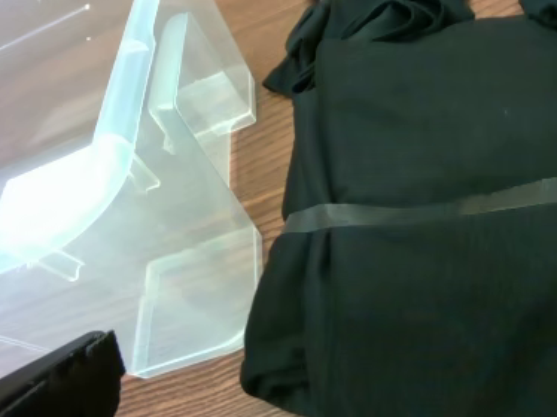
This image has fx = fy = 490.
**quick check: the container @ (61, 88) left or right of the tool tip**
Left.

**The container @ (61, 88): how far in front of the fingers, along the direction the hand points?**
32cm.

